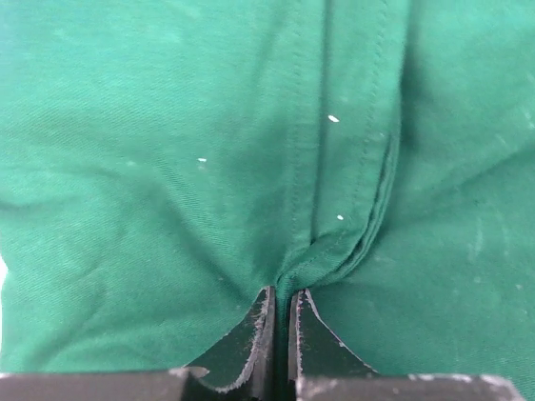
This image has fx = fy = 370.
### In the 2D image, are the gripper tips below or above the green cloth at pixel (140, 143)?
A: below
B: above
A

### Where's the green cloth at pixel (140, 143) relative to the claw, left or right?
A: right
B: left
B

